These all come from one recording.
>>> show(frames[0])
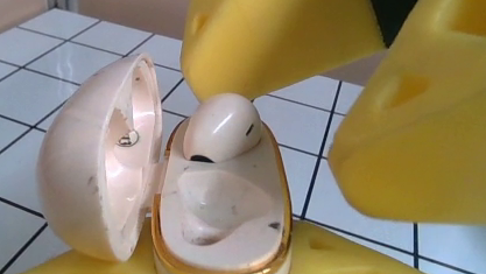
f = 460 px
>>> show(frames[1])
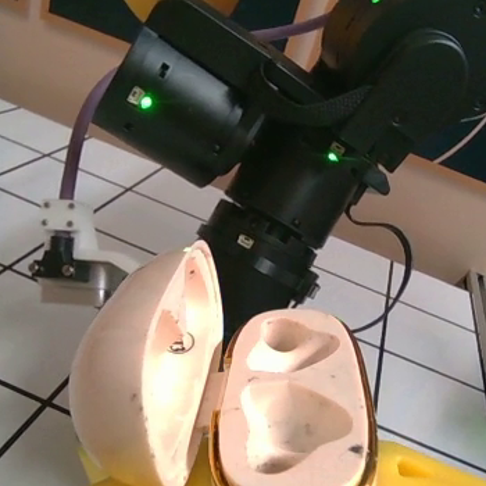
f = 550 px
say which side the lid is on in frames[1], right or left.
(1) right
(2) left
(2)
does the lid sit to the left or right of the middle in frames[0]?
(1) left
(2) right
(1)
